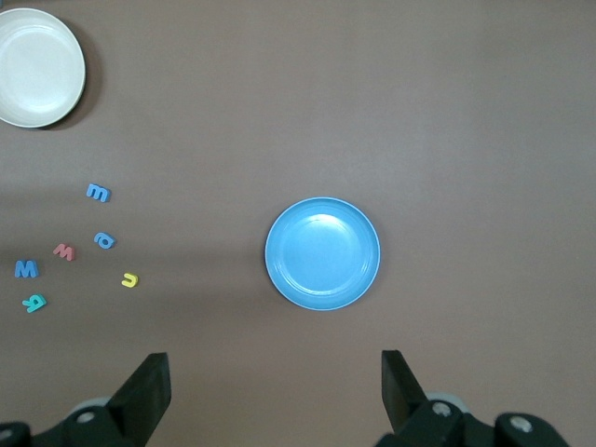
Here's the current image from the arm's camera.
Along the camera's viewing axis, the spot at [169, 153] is 638mm out.
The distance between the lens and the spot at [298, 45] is 619mm.
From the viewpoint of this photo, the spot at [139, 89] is 631mm away.
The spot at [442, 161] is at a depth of 626mm.
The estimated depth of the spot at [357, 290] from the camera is 626mm.
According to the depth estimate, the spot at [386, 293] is 644mm from the camera.
